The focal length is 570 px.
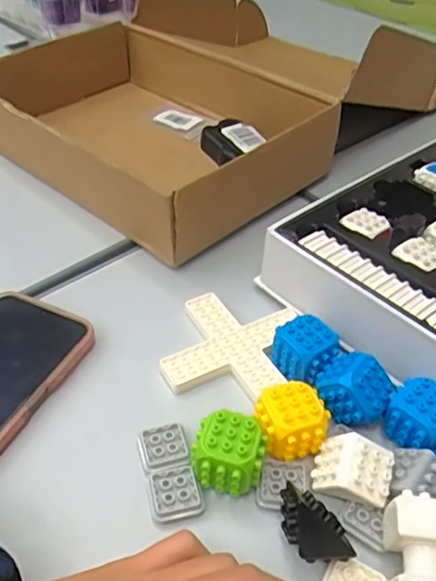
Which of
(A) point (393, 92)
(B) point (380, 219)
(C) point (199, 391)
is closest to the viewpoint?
(C) point (199, 391)

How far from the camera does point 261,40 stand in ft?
2.635

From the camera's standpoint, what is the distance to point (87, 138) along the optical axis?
58.2 cm

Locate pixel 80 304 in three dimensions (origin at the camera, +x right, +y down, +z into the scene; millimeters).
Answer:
(-100, 10, 411)

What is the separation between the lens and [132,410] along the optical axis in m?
0.351

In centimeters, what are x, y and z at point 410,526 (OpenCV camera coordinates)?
(8.7, 10.7, 26.2)

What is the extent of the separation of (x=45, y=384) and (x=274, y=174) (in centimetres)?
24.4

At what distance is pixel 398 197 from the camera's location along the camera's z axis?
455 millimetres

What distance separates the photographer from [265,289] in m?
0.428

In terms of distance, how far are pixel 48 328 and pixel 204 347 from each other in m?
0.106

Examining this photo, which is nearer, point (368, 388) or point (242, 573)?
point (242, 573)

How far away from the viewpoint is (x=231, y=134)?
53.8 cm

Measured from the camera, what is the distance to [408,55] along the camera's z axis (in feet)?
1.785

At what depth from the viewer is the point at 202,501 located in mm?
300

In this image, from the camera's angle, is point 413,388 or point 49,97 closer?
point 413,388

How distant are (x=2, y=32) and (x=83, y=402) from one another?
71.0 cm

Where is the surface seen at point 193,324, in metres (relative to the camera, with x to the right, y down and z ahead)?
(-0.018, 0.024, 0.402)

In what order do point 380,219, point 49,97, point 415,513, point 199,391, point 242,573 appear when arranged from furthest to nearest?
point 49,97 > point 380,219 > point 199,391 > point 415,513 > point 242,573

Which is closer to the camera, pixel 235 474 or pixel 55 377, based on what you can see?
pixel 235 474

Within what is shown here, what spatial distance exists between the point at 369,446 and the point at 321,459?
27mm

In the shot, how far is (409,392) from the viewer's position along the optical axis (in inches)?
12.74

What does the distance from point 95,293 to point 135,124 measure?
26.0cm

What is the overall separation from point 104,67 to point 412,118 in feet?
1.163
